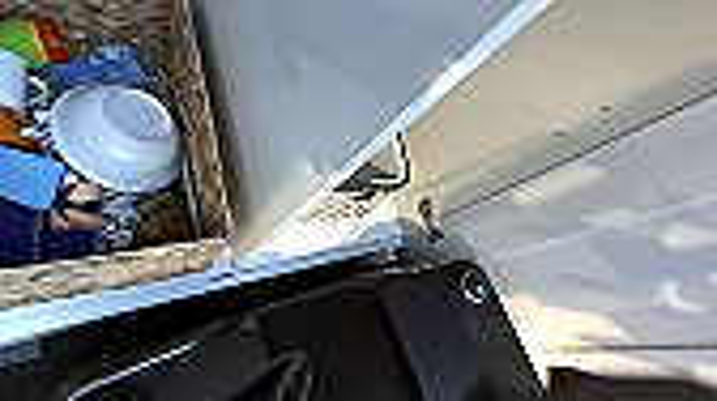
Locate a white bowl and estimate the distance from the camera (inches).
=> (x=117, y=134), 21.4 inches
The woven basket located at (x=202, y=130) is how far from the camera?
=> 21.1 inches
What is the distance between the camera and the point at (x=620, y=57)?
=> 18.7 inches
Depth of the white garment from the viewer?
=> No white garment in this image
